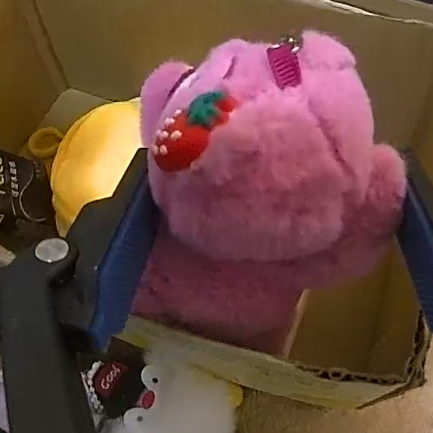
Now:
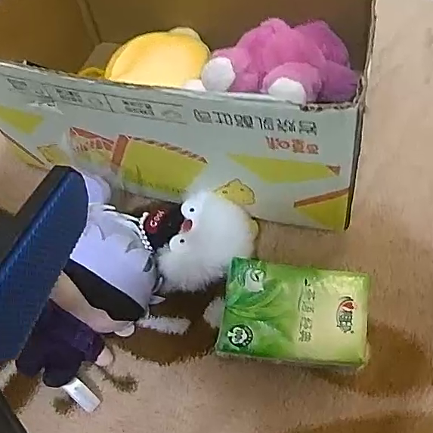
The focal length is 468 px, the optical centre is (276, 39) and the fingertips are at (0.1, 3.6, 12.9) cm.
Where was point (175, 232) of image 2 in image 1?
[132, 405]
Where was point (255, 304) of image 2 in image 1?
out of view
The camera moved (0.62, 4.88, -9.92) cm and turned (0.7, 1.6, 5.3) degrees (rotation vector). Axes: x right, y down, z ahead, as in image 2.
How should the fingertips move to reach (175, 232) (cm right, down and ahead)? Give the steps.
Same point in image 1: (132, 405)
Lens distortion: too large to triangulate
Depth by eye ≈ 23.7 cm
Right of the camera ≈ -5.5 cm
Down from the camera ≈ 10.6 cm
Offset = (right, down, depth) − fingertips = (-5.5, 10.6, 23.7) − (0.1, 3.6, 12.9) = (-5.6, 7.0, 10.8) cm
Between the fingers? no
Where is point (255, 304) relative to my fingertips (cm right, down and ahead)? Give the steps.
Same point in image 1: out of view, so can't triangulate
Depth by eye ≈ 20.4 cm
Right of the camera ≈ -1.0 cm
Down from the camera ≈ 13.0 cm
Offset = (right, down, depth) − fingertips = (-1.0, 13.0, 20.4) − (0.1, 3.6, 12.9) = (-1.1, 9.4, 7.5) cm
Between the fingers? no
